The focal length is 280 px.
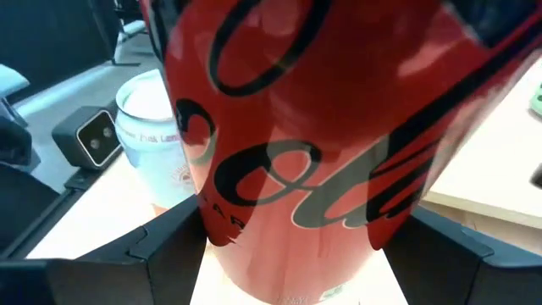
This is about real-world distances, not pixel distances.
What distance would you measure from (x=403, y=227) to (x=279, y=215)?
0.044m

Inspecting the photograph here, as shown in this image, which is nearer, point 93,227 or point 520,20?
point 520,20

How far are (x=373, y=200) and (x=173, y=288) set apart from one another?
0.057m

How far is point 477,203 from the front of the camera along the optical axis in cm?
19.6

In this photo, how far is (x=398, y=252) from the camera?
87 mm

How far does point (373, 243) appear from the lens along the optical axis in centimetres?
7.7

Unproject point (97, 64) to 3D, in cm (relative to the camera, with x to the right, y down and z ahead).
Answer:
(-130.7, -68.6, 208.1)

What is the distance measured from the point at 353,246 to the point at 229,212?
34 mm

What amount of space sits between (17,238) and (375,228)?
0.882 feet

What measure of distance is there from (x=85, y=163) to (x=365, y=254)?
0.266 metres

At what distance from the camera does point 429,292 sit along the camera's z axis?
74 millimetres

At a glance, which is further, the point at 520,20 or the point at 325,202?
the point at 325,202

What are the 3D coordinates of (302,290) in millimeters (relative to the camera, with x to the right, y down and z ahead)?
(11, 43, 88)

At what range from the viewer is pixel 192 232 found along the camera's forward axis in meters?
0.085

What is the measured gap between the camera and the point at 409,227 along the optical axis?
0.265 feet

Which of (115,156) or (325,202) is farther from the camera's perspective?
(115,156)

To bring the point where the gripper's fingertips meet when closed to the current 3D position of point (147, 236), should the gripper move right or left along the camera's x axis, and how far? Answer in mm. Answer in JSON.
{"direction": "left", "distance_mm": 41}

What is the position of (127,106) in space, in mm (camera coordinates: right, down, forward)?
(-74, -25, 144)

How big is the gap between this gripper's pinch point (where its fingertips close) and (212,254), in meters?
0.126

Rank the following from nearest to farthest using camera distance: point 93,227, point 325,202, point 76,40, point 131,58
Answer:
point 325,202
point 93,227
point 76,40
point 131,58

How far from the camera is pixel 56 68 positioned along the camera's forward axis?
1846 mm

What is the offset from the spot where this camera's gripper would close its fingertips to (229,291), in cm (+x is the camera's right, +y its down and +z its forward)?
(-3.7, 7.5, 7.8)

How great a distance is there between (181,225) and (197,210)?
0.47 inches

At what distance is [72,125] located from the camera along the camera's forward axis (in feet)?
0.796

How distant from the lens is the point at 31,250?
0.679 ft

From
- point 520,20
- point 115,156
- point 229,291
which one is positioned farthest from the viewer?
point 115,156

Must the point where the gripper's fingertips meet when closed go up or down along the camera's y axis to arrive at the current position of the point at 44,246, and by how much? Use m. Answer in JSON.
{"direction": "down", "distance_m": 0.052}
